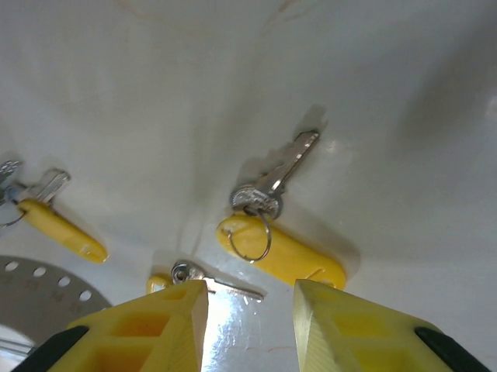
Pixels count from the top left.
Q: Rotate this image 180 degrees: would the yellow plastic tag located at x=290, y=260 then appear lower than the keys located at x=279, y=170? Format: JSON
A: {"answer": "no"}
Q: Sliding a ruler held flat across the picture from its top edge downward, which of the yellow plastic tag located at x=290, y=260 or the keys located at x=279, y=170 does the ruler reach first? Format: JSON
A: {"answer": "the keys"}
